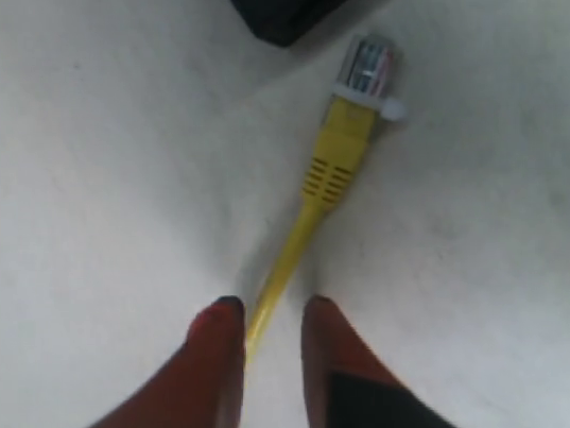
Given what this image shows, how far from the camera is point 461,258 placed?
0.129 m

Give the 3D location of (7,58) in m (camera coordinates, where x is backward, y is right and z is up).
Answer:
(-0.153, -0.082, 0.046)

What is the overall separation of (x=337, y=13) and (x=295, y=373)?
0.096 m

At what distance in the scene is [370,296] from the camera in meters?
0.137

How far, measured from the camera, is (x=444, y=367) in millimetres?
135

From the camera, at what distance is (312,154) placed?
134 mm

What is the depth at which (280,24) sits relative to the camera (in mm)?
107

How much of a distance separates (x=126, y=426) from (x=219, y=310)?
0.133 ft

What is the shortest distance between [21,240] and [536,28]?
0.499 ft

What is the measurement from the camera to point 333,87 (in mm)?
129

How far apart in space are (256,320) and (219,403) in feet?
0.231

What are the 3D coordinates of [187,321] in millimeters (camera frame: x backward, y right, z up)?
(-155, -29, -32)

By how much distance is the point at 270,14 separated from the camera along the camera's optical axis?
0.101 m

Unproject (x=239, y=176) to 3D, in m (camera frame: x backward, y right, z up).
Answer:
(-0.142, -0.012, 0.010)

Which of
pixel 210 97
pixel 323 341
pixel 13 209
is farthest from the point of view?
pixel 13 209

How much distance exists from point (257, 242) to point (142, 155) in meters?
0.042

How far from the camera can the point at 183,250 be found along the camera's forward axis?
0.151 m

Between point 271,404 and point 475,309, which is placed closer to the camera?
point 475,309

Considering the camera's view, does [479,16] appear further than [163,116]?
No

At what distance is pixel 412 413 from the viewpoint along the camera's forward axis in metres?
0.075

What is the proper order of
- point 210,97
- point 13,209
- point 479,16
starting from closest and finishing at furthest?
1. point 479,16
2. point 210,97
3. point 13,209

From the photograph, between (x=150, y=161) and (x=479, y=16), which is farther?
(x=150, y=161)

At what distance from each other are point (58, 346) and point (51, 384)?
0.044 ft
